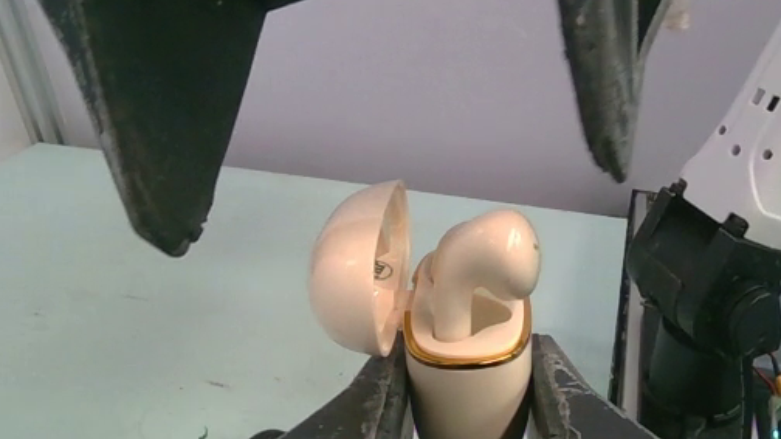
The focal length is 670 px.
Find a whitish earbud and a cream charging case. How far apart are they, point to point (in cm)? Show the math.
Whitish earbud: at (485, 256), depth: about 10.6 cm
Cream charging case: at (471, 373), depth: about 11.0 cm
Difference in the image plane: about 1.9 cm
Depth difference = 11.0 - 10.6 = 0.4 cm
Straight-line distance = sqrt(difference in the image plane^2 + depth difference^2) = sqrt(1.9^2 + 0.4^2) = 1.9 cm
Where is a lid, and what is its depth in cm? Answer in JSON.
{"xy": [361, 245], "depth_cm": 11.0}
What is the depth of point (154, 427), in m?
0.43
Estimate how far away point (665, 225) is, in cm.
39.2
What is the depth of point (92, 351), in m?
0.49
